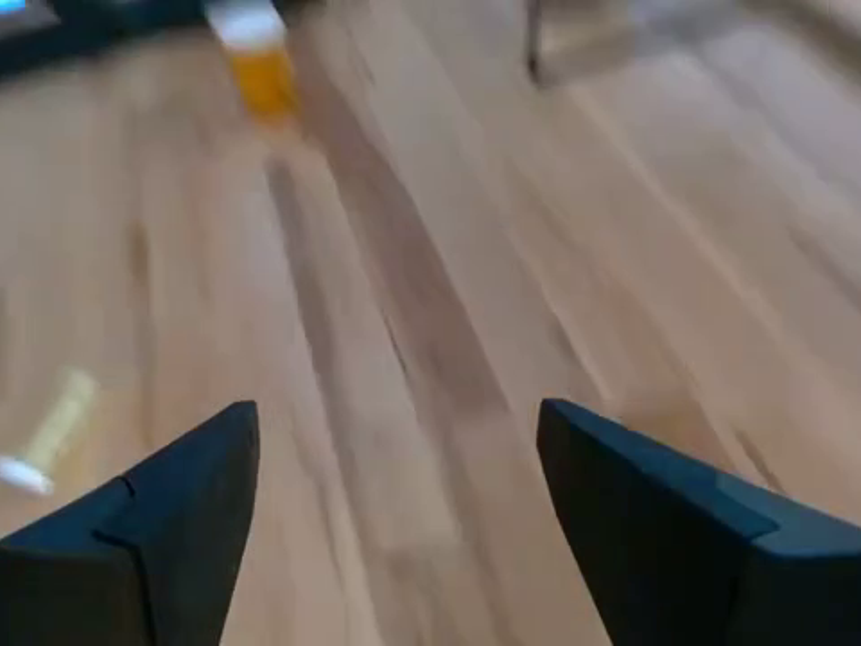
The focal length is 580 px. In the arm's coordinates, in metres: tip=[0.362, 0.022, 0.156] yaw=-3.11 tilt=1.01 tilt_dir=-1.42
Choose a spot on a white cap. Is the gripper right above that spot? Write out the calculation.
White cap: at (15, 472)
Going straight down, the gripper lands at: (448, 601)
Error right in the picture ~ -0.213 m
Error up in the picture ~ 0.064 m
Picture right, in the arm's axes = (cos(yaw), sin(yaw)) = (cos(-3.11), sin(-3.11)) = (-1.000, -0.032)
Picture up, in the arm's axes = (-sin(yaw), cos(yaw)) = (0.032, -1.000)
Move = error right * picture right + error up * picture up = -0.213 * (-1.000, -0.032) + 0.064 * (0.032, -1.000) = (0.215, -0.057) m
New position = tip + move = (0.362, 0.022) + (0.215, -0.057) = (0.577, -0.035) m
Distance to move = sqrt(0.215**2 + (-0.057)**2) = 0.222 m
Lined up (within 0.02 m)? 0.222 >= 0.02, so no
